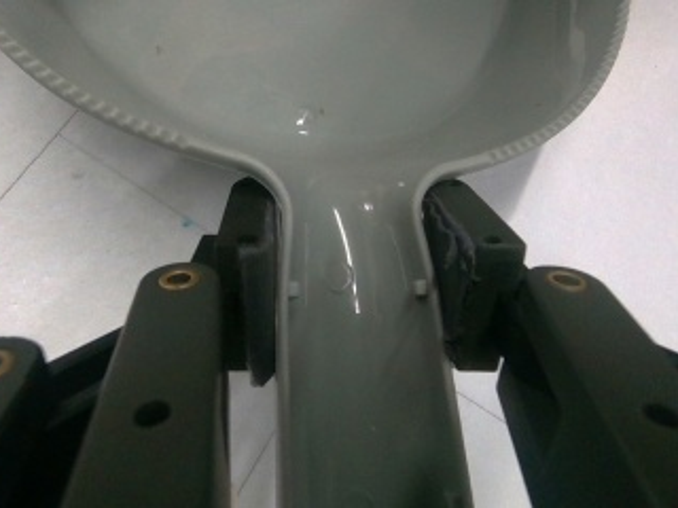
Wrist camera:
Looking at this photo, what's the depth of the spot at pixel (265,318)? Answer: About 8.4 cm
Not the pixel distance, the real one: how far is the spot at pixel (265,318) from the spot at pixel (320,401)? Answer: About 1.8 cm
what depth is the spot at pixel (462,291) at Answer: About 8.3 cm
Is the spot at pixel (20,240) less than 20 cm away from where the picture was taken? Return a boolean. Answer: True
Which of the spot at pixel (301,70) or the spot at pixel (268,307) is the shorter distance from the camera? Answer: The spot at pixel (268,307)
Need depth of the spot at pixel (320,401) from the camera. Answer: About 8.4 cm
